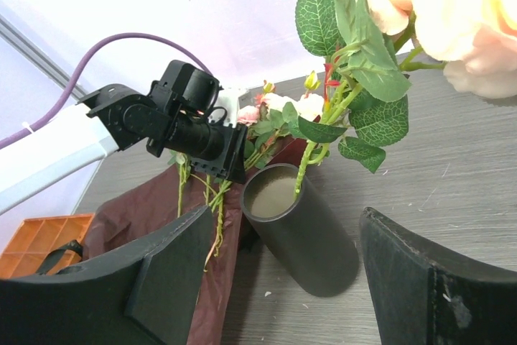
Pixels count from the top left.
To grasp the vase at pixel (x=296, y=224), the gripper must open about 7.9 centimeters.
